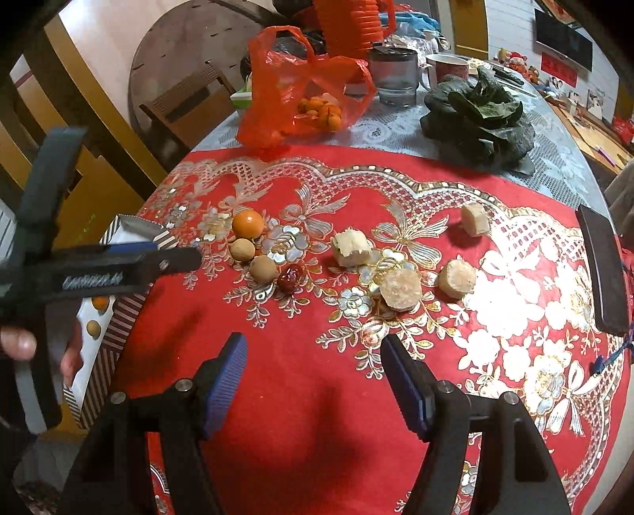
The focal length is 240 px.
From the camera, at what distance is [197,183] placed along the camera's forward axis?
14.24 inches

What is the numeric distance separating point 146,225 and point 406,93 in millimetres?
481

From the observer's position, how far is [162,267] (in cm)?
13.1

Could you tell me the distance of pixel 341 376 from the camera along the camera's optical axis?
16.9cm

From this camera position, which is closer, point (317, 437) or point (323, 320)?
point (317, 437)

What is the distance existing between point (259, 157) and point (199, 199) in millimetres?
111

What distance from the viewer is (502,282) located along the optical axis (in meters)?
0.163

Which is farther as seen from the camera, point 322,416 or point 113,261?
point 322,416

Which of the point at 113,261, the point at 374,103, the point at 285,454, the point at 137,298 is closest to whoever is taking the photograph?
the point at 113,261

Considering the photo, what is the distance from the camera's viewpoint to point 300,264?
22.5 centimetres

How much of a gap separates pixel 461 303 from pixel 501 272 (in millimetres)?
52

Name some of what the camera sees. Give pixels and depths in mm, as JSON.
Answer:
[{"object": "dark red date", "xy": [290, 278], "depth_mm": 202}]

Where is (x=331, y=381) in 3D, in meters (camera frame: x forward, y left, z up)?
(0.169, -0.015, -0.081)

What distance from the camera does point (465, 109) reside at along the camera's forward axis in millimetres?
187

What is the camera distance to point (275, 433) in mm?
158

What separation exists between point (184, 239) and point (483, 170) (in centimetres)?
39.7

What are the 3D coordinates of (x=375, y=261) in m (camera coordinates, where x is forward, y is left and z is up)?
(0.206, -0.055, 0.010)

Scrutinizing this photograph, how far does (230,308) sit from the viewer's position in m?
0.223
